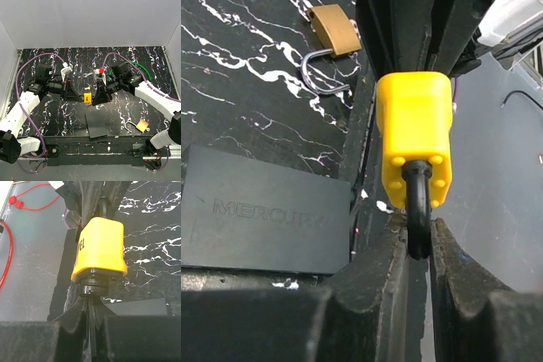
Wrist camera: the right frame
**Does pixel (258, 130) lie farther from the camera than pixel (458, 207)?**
no

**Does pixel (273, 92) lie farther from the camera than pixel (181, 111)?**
yes

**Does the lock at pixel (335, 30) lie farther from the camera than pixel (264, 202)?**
yes

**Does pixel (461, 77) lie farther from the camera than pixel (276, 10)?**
yes

